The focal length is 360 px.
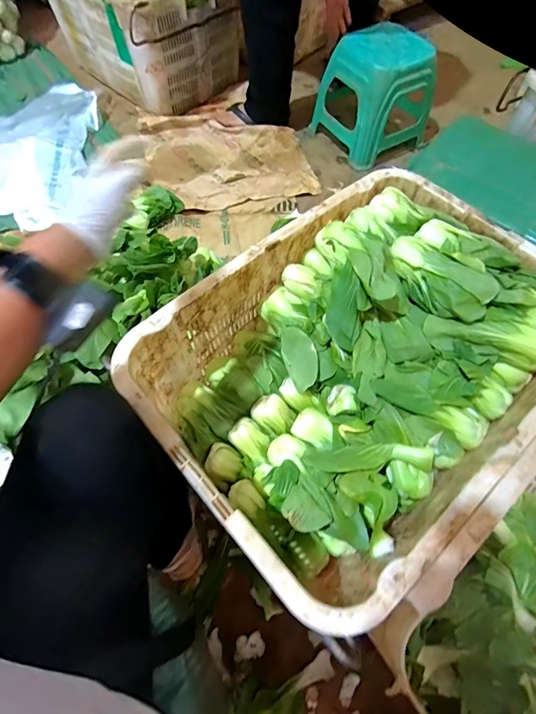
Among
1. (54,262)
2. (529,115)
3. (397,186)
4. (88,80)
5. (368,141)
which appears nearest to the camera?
(54,262)

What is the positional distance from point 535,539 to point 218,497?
0.622m

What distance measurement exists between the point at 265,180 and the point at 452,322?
802 millimetres

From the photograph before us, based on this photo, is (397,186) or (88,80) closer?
(397,186)

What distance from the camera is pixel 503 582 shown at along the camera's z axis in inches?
22.68

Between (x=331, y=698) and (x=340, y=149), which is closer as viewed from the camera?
(x=331, y=698)

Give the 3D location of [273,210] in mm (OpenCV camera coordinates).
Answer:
(16, -457, 1116)

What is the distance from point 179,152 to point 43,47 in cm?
87.9

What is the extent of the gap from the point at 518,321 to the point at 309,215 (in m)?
0.379

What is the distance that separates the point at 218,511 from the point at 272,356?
33.4cm

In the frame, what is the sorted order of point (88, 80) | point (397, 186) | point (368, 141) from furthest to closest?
point (88, 80)
point (368, 141)
point (397, 186)

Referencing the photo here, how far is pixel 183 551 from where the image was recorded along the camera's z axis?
630 mm

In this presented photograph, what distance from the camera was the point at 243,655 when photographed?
0.622m

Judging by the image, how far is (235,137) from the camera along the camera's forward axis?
1.265m

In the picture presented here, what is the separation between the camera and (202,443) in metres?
0.634

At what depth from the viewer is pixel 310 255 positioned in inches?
26.76

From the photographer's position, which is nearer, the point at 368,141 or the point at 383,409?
the point at 383,409

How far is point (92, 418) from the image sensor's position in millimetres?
387

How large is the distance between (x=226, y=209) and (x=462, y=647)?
3.758ft

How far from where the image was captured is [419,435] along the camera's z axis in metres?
0.566

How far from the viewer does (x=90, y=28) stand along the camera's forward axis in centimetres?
119.4

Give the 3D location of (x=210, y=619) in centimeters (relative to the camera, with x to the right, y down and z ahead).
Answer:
(-10.4, 47.4, 64.6)

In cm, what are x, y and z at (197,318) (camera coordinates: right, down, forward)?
(-11.8, -6.4, 59.6)
